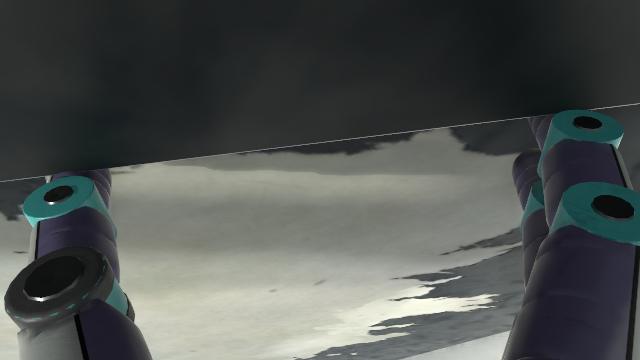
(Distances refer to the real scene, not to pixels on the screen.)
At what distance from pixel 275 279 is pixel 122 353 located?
17.5 centimetres

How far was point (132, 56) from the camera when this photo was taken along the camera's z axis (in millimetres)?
77

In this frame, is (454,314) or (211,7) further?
(454,314)

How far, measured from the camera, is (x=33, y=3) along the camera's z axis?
67mm

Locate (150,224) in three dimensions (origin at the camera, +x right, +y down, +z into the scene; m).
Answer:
(-0.070, 0.018, 0.175)

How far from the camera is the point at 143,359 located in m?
0.068

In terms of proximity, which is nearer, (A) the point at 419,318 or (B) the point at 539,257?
(B) the point at 539,257

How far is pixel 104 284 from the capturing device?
0.254 ft

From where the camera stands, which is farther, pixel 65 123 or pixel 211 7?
pixel 65 123

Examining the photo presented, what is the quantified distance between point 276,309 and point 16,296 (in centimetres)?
22.7

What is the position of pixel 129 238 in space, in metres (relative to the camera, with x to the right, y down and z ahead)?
(-0.083, 0.025, 0.185)

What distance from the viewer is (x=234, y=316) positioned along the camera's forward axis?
299mm

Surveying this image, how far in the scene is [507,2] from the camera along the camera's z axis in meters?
0.072

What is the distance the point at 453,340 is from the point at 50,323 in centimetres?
40.4

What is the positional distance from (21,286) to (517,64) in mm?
101

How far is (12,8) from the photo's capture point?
6.8 cm

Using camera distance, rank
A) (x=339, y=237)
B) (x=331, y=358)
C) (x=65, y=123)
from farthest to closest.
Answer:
(x=331, y=358) → (x=339, y=237) → (x=65, y=123)

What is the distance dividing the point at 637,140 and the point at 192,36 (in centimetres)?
14.6

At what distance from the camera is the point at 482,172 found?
0.506ft

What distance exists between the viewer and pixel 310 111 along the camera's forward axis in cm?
9.2

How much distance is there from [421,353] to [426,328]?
120mm

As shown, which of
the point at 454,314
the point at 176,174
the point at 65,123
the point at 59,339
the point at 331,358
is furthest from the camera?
the point at 331,358

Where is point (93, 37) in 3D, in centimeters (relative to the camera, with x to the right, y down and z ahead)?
(-3.9, -2.5, 7.3)
